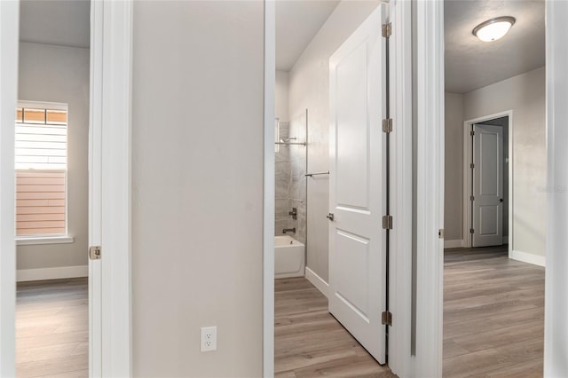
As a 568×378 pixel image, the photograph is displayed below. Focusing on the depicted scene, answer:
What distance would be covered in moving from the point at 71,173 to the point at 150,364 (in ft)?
3.79

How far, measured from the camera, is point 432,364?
5.16 feet

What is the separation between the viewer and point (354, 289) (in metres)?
2.17

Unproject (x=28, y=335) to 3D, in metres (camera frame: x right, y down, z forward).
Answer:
(-1.56, 0.90, 1.74)

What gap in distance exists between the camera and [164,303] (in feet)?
4.43

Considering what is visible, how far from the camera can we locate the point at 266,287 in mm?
1470

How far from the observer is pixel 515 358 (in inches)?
73.6

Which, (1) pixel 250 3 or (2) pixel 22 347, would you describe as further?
(2) pixel 22 347

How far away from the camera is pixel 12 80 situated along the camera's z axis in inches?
18.5

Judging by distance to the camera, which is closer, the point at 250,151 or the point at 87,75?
the point at 250,151

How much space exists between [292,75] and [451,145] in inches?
122

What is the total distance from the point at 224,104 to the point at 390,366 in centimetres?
185

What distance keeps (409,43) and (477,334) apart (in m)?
2.17

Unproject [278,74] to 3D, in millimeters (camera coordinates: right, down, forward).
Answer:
(-90, -1783, 4441)

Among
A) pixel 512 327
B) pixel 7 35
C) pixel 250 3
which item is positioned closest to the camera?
pixel 7 35

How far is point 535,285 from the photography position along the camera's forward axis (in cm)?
314

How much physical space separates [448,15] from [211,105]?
277 cm

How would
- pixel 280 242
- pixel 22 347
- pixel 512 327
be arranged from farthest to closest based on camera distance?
pixel 280 242
pixel 512 327
pixel 22 347

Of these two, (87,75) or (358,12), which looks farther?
(358,12)

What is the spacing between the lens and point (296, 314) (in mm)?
2553

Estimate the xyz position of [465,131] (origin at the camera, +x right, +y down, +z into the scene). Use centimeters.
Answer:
(323, -102, 506)

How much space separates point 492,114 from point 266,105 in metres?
4.61

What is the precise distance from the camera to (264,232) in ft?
4.85
